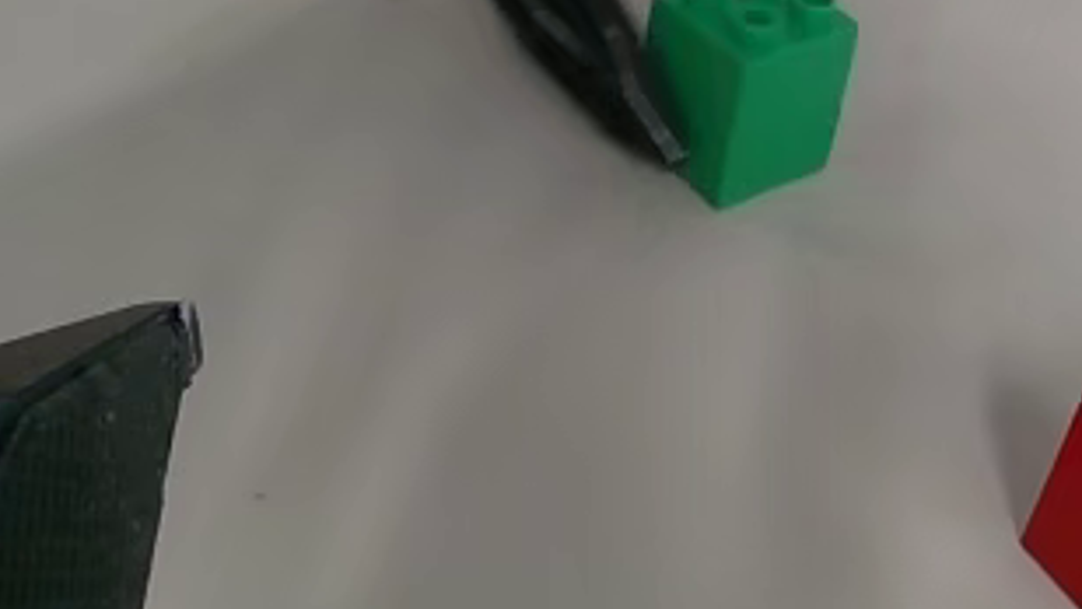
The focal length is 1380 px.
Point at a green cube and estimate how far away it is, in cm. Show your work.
Location: (754, 43)
Edges: (666, 103), (856, 43)
Apparent size = √((856 - 666)² + (103 - 43)²) = 199 px
Actual size ≈ 4.1 cm
Distance from the camera = focal length · actual size / apparent size = 1380 · 4.1 / 199 = 28.4 cm
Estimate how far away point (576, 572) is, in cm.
21.7
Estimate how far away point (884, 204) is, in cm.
29.3
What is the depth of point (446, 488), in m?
0.23
